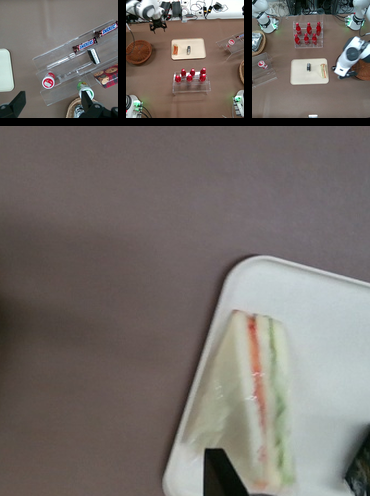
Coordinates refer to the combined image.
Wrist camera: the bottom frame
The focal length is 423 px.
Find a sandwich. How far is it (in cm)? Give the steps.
Position in the image: (250, 402)
Edges: (192, 405), (288, 400)
Span in pixels = √((288 - 192)² + (405 - 400)²) = 96 px
Real span ≈ 9.1 cm
Distance = focal length × real span / span in pixels = 423 × 9.1 / 96 = 40.1 cm
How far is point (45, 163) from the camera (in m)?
0.367
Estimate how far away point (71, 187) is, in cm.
37.2
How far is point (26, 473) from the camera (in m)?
0.441
